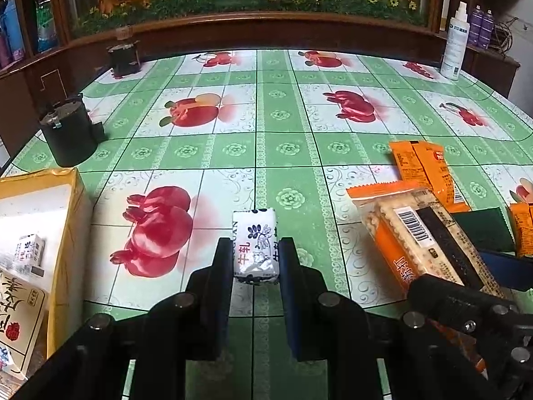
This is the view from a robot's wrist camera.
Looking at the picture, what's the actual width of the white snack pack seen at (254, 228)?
About 19 millimetres.
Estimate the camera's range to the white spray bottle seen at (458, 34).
About 404 millimetres.
